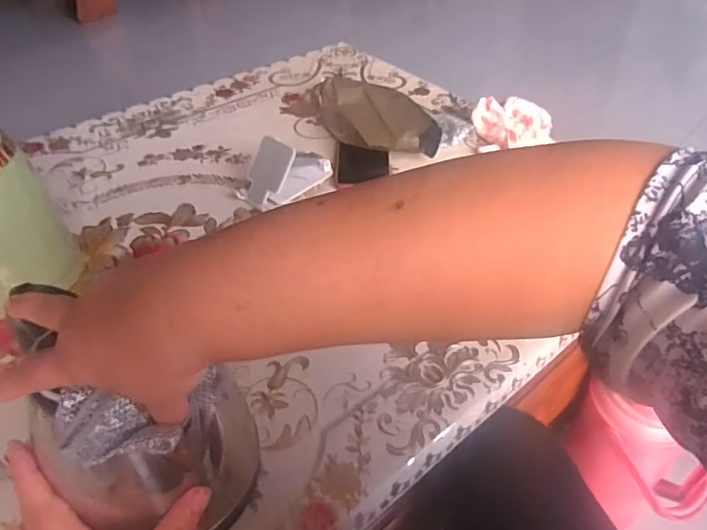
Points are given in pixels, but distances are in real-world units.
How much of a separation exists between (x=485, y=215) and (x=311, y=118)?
2.457ft

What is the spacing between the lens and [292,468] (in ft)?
1.582

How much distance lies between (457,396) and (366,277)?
0.332 metres

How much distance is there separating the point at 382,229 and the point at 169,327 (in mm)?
106

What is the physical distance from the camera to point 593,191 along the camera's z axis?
22.8 centimetres

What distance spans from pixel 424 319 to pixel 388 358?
332 mm

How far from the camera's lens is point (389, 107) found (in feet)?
2.710

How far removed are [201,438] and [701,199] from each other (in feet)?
1.074

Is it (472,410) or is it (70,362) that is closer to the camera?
(70,362)

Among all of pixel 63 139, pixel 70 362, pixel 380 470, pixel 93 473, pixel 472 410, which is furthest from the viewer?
pixel 63 139

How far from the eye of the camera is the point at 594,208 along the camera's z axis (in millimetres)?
225

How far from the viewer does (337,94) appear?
2.840ft

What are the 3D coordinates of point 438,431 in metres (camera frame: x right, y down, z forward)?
(0.080, 0.155, 0.506)

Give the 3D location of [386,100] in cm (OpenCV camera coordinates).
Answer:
(5.2, -25.6, 84.2)

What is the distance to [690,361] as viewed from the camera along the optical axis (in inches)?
7.91

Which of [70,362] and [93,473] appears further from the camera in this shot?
[93,473]

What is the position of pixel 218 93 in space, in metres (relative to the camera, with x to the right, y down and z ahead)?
(-0.244, -0.311, 0.995)

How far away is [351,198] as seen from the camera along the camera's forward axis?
252 millimetres

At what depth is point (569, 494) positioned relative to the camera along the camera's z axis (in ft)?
1.780

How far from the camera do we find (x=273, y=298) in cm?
24.3

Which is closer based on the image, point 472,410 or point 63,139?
point 472,410

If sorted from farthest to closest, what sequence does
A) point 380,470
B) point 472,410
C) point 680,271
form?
point 472,410
point 380,470
point 680,271

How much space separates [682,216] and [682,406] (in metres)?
0.075
